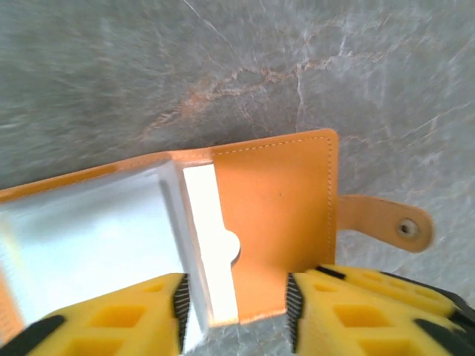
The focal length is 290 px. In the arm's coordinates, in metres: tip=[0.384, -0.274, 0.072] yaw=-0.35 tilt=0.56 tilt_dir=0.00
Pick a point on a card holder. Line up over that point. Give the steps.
Card holder: pixel (275, 207)
Spot straight below the gripper: (185, 231)
Error right in the picture ≈ 0.043 m
Error up in the picture ≈ 0.006 m
Picture right, in the arm's axes = (cos(yaw), sin(yaw)) = (cos(-0.35), sin(-0.35)) = (0.939, -0.343)
Picture up, in the arm's axes = (-sin(yaw), cos(yaw)) = (0.343, 0.939)
Move = error right × picture right + error up × picture up = 0.043 × (0.939, -0.343) + 0.006 × (0.343, 0.939) = (0.042, -0.009) m
New position = tip + move = (0.384, -0.274) + (0.042, -0.009) = (0.426, -0.283) m
Distance to move = √(0.042² + (-0.009)²) = 0.043 m
Lined up already (within 0.02 m)? 0.043 ≥ 0.02, so no
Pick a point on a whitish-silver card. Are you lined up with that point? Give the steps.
Whitish-silver card: pixel (209, 222)
Spot straight below the gripper: (185, 231)
Error right in the picture ≈ 0.012 m
Error up in the picture ≈ 0.002 m
Picture right, in the arm's axes = (cos(yaw), sin(yaw)) = (cos(-0.35), sin(-0.35)) = (0.939, -0.343)
Picture up, in the arm's axes = (-sin(yaw), cos(yaw)) = (0.343, 0.939)
Move = error right × picture right + error up × picture up = 0.012 × (0.939, -0.343) + 0.002 × (0.343, 0.939) = (0.012, -0.002) m
New position = tip + move = (0.384, -0.274) + (0.012, -0.002) = (0.396, -0.276) m
Distance to move = √(0.012² + (-0.002)²) = 0.012 m
Lined up (within 0.02 m)? 0.012 < 0.02, so yes
